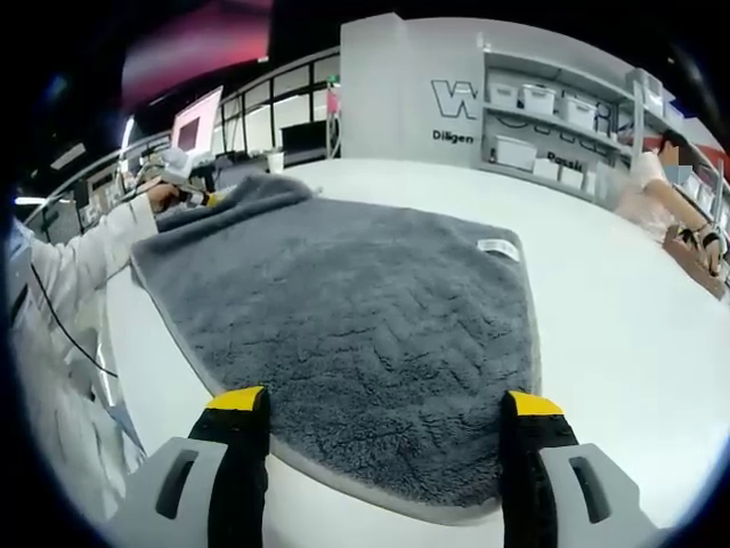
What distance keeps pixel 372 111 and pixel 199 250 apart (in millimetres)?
3358

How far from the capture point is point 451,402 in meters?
0.11

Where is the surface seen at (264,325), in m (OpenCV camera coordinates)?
(-0.081, 0.032, 0.159)

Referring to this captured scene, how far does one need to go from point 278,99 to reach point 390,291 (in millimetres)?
5363

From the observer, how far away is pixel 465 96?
7.113ft

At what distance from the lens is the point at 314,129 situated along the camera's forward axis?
114.00 inches

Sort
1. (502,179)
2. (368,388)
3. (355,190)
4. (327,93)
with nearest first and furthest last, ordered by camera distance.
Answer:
(368,388) → (355,190) → (502,179) → (327,93)

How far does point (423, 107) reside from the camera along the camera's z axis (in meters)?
2.47

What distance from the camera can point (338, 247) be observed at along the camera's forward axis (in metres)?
0.26

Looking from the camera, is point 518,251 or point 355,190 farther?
point 355,190

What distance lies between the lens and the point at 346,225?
0.31 metres

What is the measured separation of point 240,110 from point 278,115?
1.44 m

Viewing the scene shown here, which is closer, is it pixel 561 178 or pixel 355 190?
pixel 355 190

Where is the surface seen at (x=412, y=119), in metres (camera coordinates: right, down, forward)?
(0.479, -2.128, 2.606)

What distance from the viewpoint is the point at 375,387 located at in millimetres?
121

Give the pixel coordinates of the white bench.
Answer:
(639, 308)

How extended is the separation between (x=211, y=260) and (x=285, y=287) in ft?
0.44

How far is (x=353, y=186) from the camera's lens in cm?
52.5
